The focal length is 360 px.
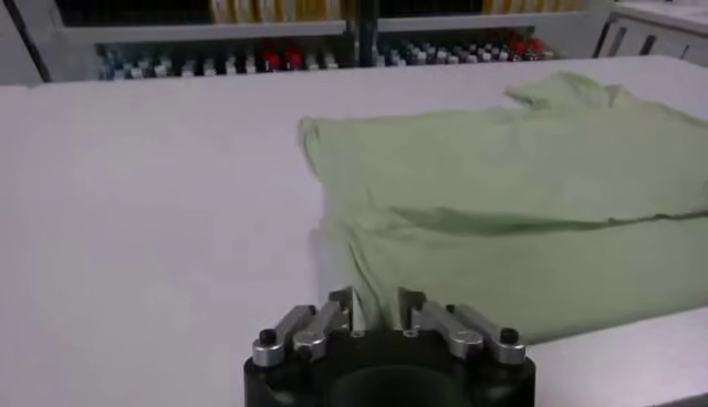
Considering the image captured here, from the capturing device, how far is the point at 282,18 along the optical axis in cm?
112.1

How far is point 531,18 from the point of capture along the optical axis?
1294 mm

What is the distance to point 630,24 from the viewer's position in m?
1.222
